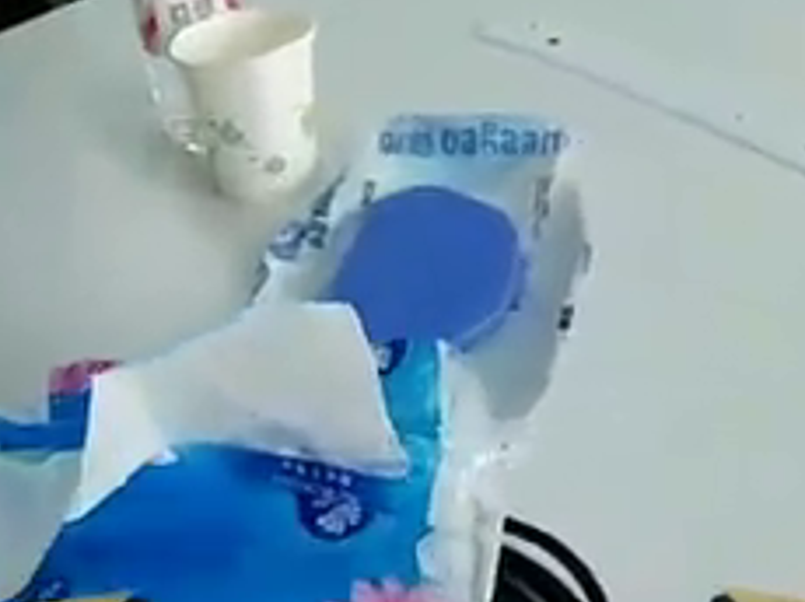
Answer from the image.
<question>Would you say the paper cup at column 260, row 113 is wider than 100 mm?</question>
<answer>no</answer>
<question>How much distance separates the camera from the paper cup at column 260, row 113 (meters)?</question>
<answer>0.330</answer>
